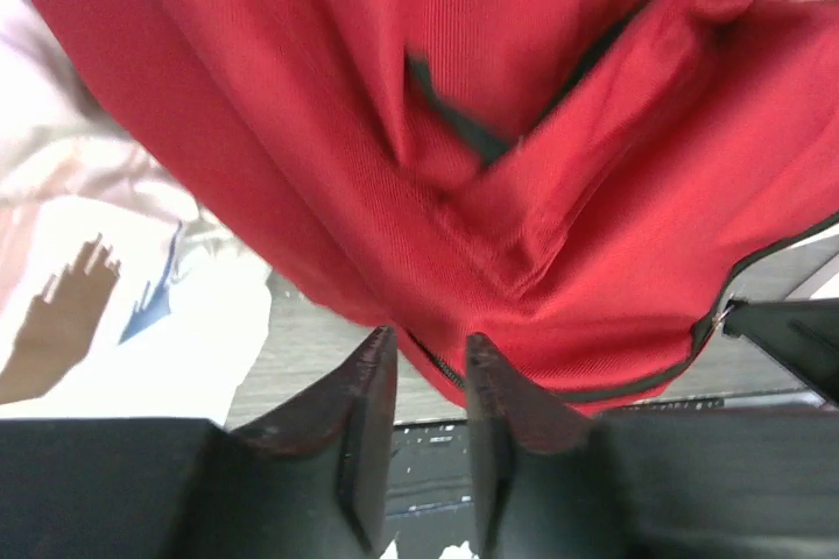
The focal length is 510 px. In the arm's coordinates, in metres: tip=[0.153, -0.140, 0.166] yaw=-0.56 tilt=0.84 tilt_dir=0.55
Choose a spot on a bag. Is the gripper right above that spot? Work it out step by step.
Bag: pixel (514, 169)
Going straight down, the gripper lands at: (365, 310)
Error right in the picture ≈ 0.050 m
Error up in the picture ≈ 0.054 m
Picture right, in the arm's axes = (cos(yaw), sin(yaw)) = (cos(-0.56), sin(-0.56)) = (0.847, -0.531)
Picture up, in the arm's axes = (-sin(yaw), cos(yaw)) = (0.531, 0.847)
Move = error right × picture right + error up × picture up = 0.050 × (0.847, -0.531) + 0.054 × (0.531, 0.847) = (0.071, 0.019) m
Target = tip + move = (0.153, -0.140) + (0.071, 0.019) = (0.224, -0.121) m
Distance to move = √(0.071² + 0.019²) = 0.073 m
Lined up (within 0.02 m)? 0.073 ≥ 0.02, so no
